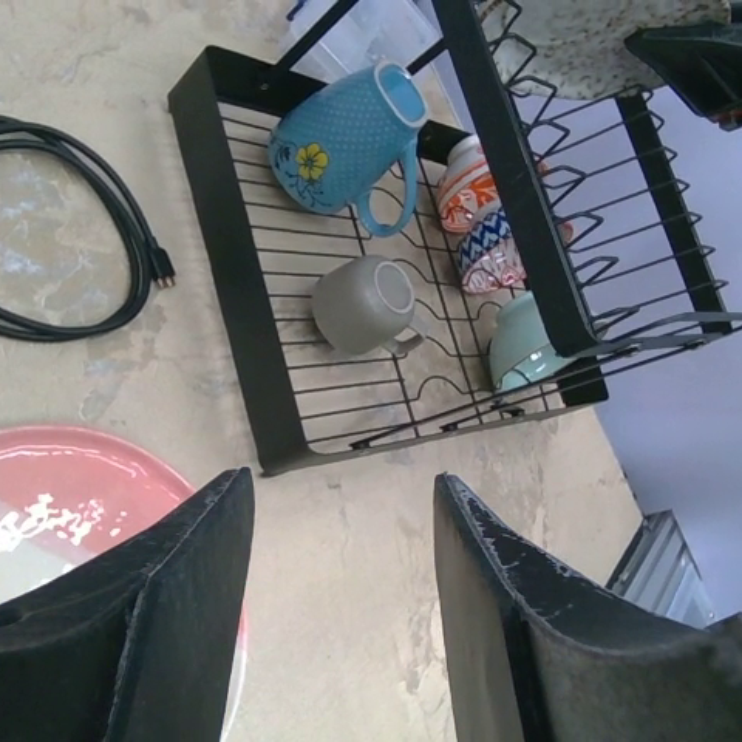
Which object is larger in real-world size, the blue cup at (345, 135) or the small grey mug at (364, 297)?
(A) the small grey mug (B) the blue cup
(B)
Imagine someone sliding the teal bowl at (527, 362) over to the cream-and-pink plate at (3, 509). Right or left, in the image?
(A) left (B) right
(A)
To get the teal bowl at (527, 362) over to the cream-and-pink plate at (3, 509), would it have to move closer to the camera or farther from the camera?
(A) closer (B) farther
(A)
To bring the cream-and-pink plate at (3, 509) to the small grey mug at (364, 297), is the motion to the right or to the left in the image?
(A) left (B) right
(B)
